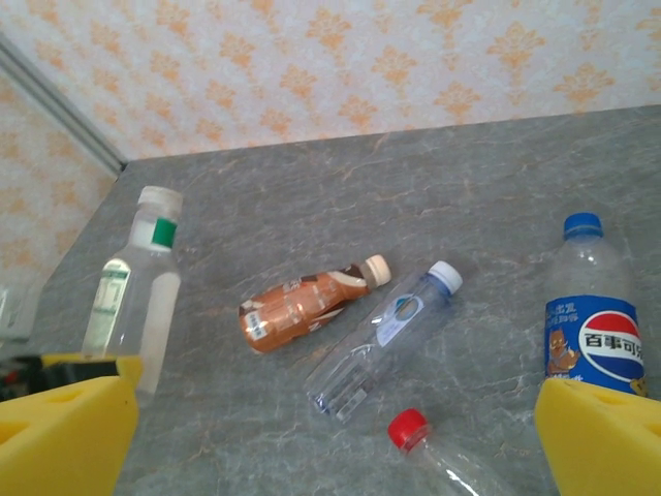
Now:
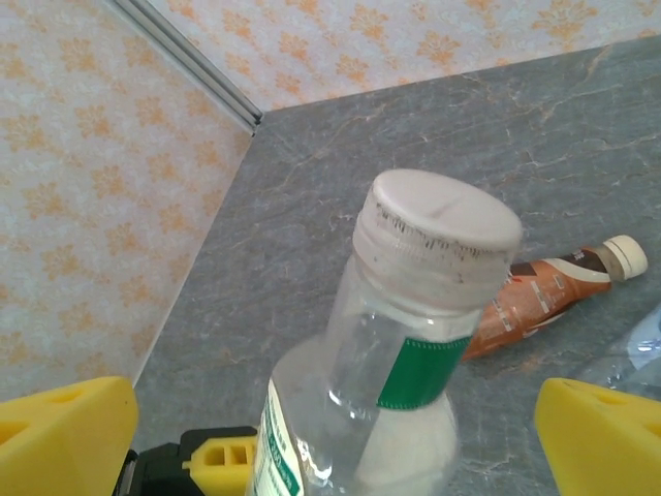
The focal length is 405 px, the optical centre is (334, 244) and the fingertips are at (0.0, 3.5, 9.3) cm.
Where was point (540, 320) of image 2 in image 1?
[319, 314]
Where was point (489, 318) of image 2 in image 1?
[281, 314]
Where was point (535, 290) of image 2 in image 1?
[315, 292]
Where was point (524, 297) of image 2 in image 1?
[307, 297]
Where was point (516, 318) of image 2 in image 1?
[301, 313]
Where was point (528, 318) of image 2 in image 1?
[310, 313]
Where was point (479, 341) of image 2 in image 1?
[275, 332]
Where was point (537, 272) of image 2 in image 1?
[318, 279]
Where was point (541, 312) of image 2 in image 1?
[319, 308]
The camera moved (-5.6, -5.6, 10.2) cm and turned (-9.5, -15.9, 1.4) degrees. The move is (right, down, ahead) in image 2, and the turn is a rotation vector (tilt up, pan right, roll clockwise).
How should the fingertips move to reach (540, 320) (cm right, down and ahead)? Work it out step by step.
Same point in image 1: (319, 314)
Lens distortion: small
Without the rotation = (319, 314) rotated by (9.5, 15.9, -1.4) degrees = (434, 246)
Disparity in x = 434 - 540 = -106 px
Pixels from centre = 434 - 334 = 100 px
Depth = (focal length · move right - pixels from centre · move ahead) / disparity = (405 · (-5.6) - 100 · 10.2) / (-106) = (-2268 - 1020) / (-106) = -3288 / (-106) = 31.0 cm
Right of the camera ≈ 15.9 cm
Down from the camera ≈ 5.9 cm
From the fingertips = (right, down, depth) - fingertips = (15.9, 5.9, 31.0) - (0.0, 3.5, 9.3) = (15.9, 2.4, 21.7) cm
Would closing now pinch that exact spot? no
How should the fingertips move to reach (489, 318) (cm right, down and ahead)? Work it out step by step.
Same point in image 1: (281, 314)
Lens distortion: small
Without the rotation = (281, 314) rotated by (9.5, 15.9, -1.4) degrees = (395, 246)
Disparity in x = 395 - 489 = -94 px
Pixels from centre = 395 - 334 = 61 px
Depth = (focal length · move right - pixels from centre · move ahead) / disparity = (405 · (-5.6) - 61 · 10.2) / (-94) = (-2268 - 622.2) / (-94) = -2890.2 / (-94) = 30.7 cm
Right of the camera = (x - centre x) · depth / focal length = (489 - 334) · 30.7 / 405 = 11.7 cm
Down from the camera = (y - centre y) · depth / focal length = (318 - 244) · 30.7 / 405 = 5.6 cm
From the fingertips = (right, down, depth) - fingertips = (11.7, 5.6, 30.7) - (0.0, 3.5, 9.3) = (11.7, 2.1, 21.4) cm
Would closing now pinch that exact spot? no
